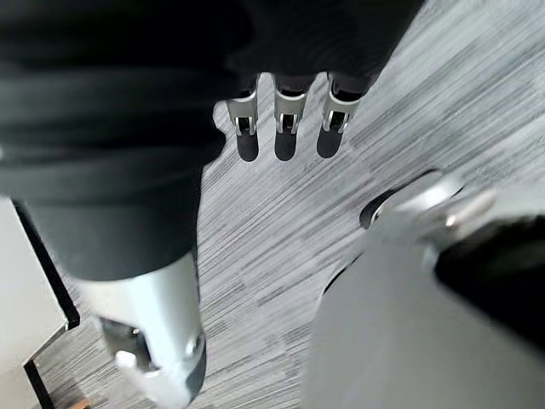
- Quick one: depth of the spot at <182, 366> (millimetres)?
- approximately 109 millimetres
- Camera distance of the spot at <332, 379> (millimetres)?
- approximately 129 millimetres
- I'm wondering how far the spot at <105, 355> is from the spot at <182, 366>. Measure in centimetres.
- approximately 136.8 centimetres
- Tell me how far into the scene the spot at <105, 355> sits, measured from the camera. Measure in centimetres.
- approximately 114.9 centimetres
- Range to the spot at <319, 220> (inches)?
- approximately 23.9 inches
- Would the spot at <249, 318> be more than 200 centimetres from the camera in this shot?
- no
